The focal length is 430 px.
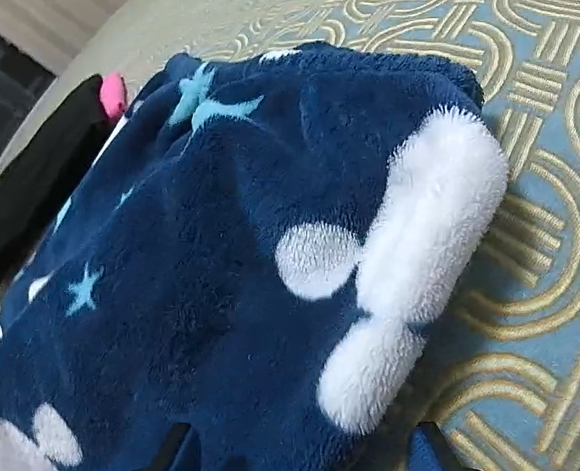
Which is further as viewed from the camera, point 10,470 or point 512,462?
point 10,470

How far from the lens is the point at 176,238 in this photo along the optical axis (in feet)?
0.528

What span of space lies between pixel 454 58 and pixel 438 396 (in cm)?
15.2

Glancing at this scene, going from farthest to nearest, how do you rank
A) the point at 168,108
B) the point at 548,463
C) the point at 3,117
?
the point at 3,117, the point at 168,108, the point at 548,463

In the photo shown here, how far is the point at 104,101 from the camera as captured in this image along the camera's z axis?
427mm

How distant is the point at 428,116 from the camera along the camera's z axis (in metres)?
0.124

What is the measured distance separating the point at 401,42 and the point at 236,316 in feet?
0.551

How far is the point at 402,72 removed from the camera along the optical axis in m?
0.139

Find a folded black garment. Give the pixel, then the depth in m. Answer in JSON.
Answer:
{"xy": [39, 180], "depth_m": 0.394}

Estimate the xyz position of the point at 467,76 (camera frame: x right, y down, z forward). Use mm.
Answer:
(59, -57, 132)

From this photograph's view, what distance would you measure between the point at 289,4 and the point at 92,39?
1.379 m

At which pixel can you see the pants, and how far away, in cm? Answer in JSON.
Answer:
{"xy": [234, 277], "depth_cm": 15.1}

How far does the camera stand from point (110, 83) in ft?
1.489

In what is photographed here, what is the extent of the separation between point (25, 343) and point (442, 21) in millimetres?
265

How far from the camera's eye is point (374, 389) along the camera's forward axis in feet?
0.322

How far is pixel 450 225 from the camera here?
0.339ft

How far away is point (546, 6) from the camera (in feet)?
0.542

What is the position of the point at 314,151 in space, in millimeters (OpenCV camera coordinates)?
(9, -30, 151)
